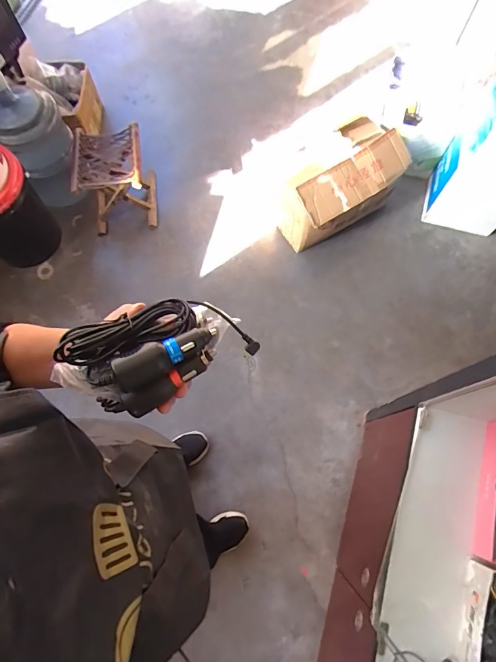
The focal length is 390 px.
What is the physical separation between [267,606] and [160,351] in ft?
3.691

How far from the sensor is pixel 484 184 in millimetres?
1280

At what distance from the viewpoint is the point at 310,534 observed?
115.0cm

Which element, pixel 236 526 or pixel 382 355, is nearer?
pixel 236 526

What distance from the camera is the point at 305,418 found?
1.267 metres

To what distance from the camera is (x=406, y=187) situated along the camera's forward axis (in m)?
1.521

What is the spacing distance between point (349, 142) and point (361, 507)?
1173 mm

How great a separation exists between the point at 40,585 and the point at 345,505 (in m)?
1.123

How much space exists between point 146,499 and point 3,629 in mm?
289

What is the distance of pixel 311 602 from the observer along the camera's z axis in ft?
3.626

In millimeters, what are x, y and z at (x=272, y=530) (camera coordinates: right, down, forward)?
(73, 589, 1150)

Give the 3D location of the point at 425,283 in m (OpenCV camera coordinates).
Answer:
(0.643, -0.171, 1.409)

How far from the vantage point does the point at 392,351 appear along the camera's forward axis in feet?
4.482

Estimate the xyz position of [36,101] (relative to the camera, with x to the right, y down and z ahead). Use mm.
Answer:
(-767, -831, 1407)

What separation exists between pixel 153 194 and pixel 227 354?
74.5 centimetres

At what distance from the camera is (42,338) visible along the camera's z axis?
395 mm

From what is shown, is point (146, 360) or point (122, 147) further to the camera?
point (122, 147)

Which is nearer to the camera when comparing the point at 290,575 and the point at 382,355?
the point at 290,575

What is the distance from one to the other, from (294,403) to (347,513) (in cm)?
36.2

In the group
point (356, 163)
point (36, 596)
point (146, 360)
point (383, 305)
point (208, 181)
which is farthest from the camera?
point (208, 181)

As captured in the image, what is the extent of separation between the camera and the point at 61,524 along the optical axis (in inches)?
9.94

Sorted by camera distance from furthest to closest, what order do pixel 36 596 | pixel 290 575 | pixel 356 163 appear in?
1. pixel 356 163
2. pixel 290 575
3. pixel 36 596

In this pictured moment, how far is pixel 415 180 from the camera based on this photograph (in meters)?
1.553
